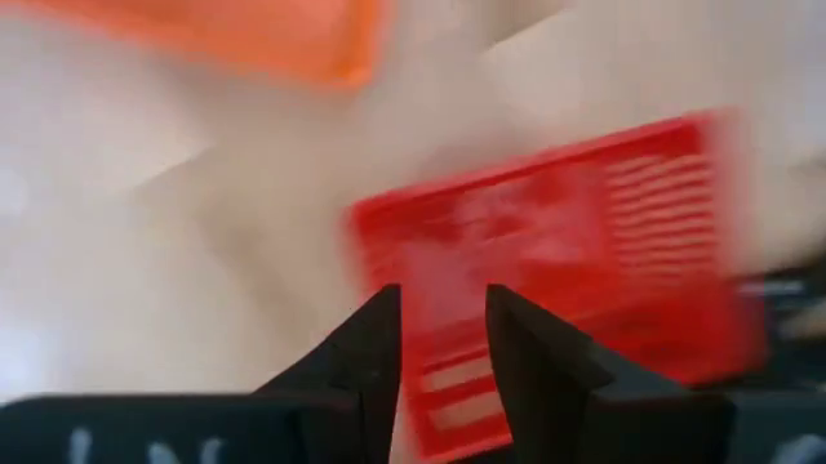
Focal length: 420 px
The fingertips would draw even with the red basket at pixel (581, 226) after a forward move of 116 millimetres.
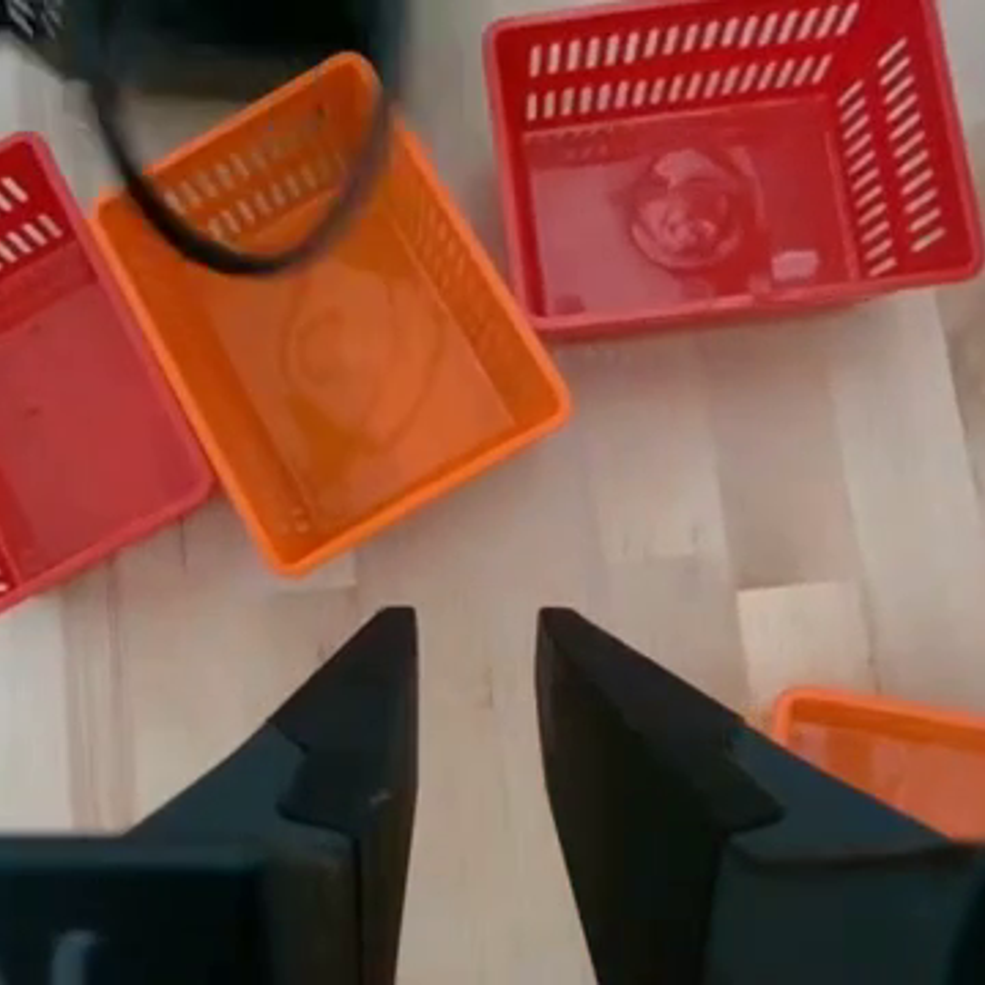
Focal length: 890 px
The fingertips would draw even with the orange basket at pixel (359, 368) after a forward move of 253 millimetres.
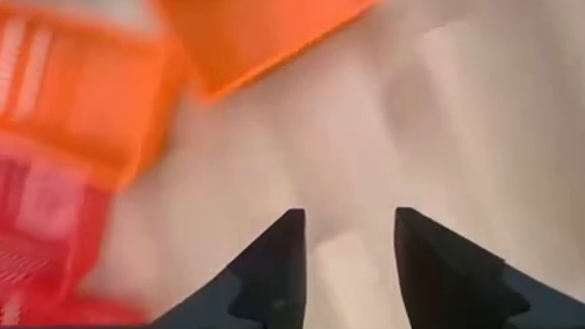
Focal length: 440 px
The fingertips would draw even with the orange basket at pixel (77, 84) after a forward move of 294 millimetres.
